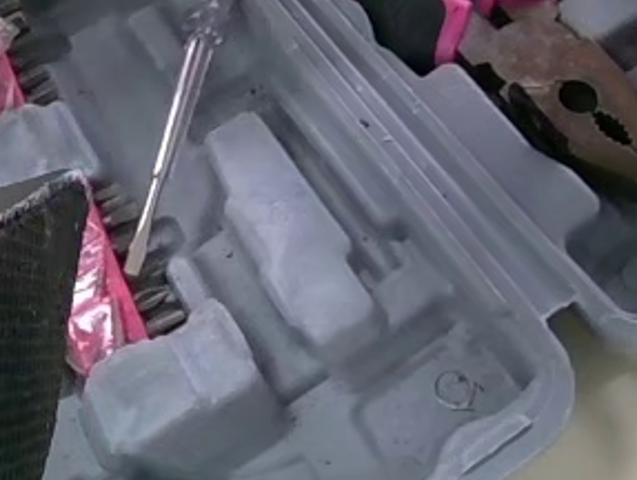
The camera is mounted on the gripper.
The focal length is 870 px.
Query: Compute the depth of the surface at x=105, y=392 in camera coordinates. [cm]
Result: 18.0 centimetres
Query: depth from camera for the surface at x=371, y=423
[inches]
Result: 7.1 inches
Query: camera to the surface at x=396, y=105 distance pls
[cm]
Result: 20.1 centimetres
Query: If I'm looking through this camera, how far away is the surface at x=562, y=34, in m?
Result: 0.202 metres
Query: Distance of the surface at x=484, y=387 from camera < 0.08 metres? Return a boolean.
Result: False
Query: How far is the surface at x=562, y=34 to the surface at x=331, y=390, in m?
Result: 0.098 metres
